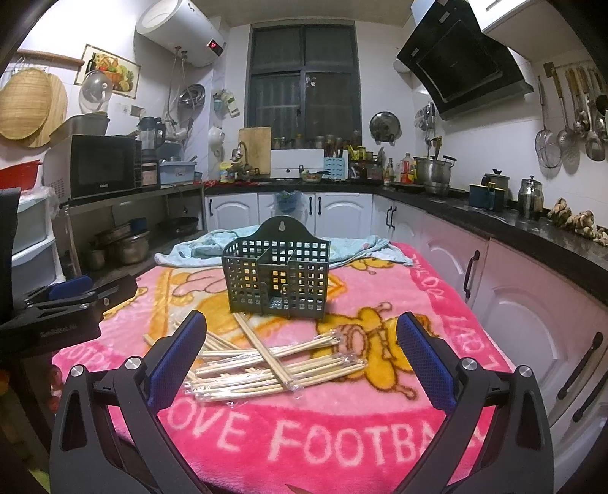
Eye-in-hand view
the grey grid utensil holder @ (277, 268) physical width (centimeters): 17
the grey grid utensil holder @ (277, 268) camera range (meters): 0.36
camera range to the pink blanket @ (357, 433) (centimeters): 18
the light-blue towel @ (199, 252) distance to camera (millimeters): 658
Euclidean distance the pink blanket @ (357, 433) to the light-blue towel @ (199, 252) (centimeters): 63
